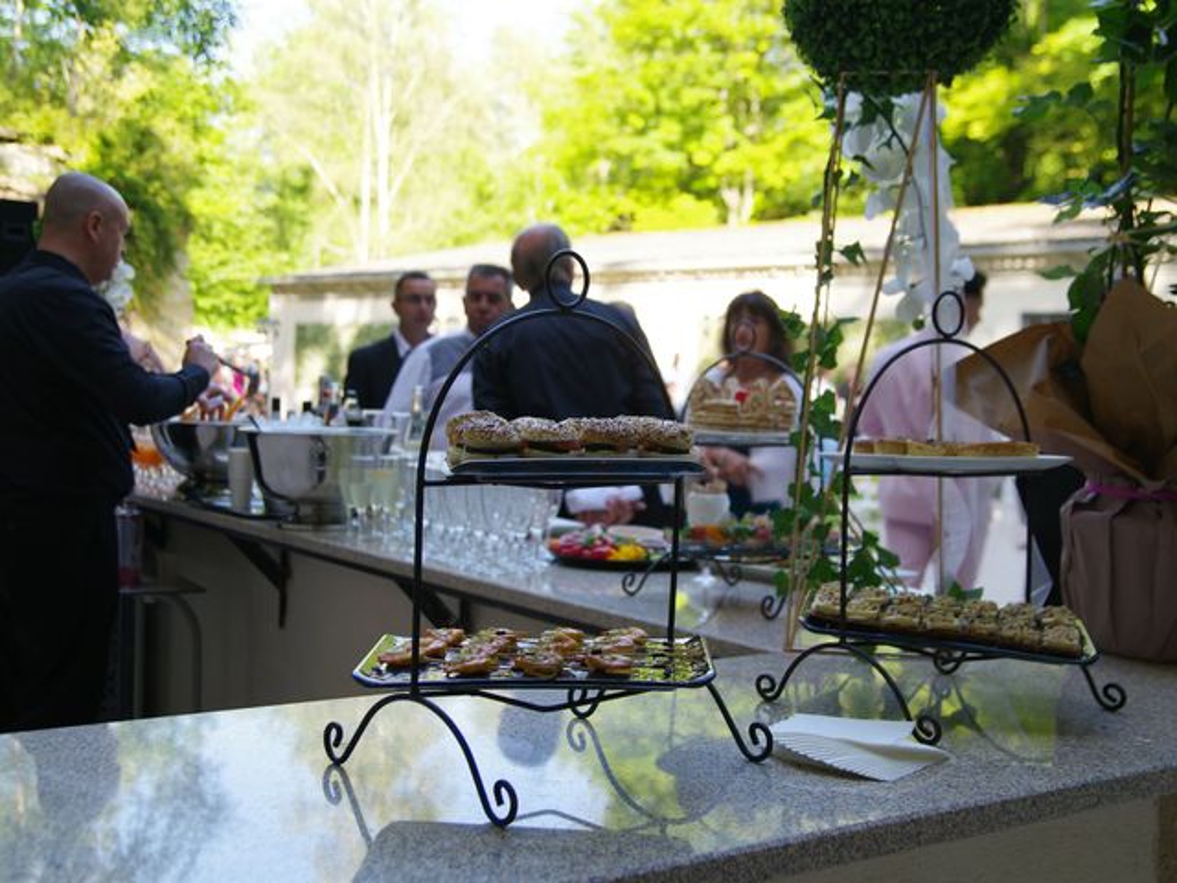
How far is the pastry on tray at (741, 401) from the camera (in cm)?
310.7
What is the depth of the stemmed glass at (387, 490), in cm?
362.9
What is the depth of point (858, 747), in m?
1.616
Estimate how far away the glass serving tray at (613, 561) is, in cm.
316.8
